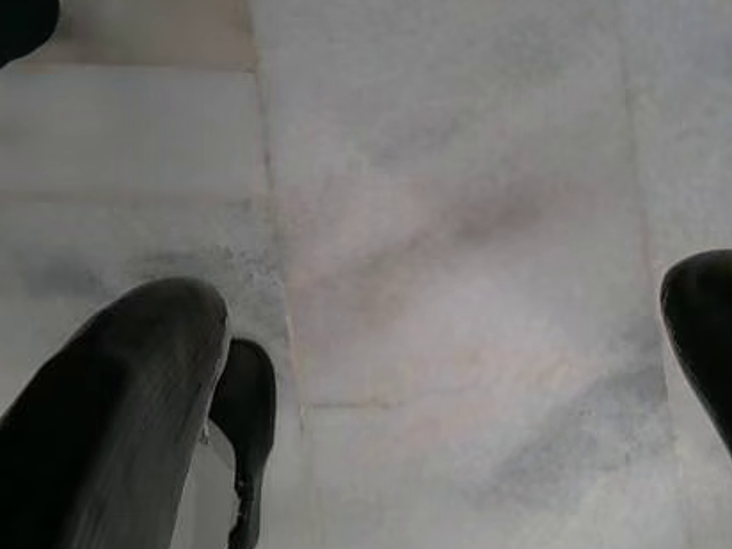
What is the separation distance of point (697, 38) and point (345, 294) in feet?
1.28

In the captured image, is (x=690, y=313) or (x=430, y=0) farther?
(x=430, y=0)

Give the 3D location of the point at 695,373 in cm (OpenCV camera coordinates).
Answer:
(4.5, 1.4, 9.9)

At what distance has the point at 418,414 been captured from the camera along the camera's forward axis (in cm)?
64.2

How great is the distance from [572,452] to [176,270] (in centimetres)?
38.9

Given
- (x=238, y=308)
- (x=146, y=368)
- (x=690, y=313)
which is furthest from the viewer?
(x=238, y=308)

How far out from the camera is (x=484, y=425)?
2.108ft

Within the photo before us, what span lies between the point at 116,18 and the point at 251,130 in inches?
6.29

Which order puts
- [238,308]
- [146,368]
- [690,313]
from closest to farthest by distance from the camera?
[146,368] < [690,313] < [238,308]

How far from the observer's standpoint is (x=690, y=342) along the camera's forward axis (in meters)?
0.10

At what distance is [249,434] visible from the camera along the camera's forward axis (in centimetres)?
56.9

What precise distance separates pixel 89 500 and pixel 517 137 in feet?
2.05

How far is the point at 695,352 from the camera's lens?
9.8 centimetres

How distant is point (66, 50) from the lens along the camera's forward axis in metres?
0.64

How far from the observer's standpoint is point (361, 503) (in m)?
0.64

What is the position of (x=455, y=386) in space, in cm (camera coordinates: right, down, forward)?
(8.0, 10.0, 64.2)

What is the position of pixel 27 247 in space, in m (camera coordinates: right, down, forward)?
(-0.305, -0.024, 0.635)

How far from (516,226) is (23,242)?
0.44m

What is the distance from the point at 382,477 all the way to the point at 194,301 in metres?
0.57

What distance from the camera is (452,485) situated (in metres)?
0.64

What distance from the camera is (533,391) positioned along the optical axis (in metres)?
0.64

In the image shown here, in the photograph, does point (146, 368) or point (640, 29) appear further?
point (640, 29)

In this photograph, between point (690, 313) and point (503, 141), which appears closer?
point (690, 313)
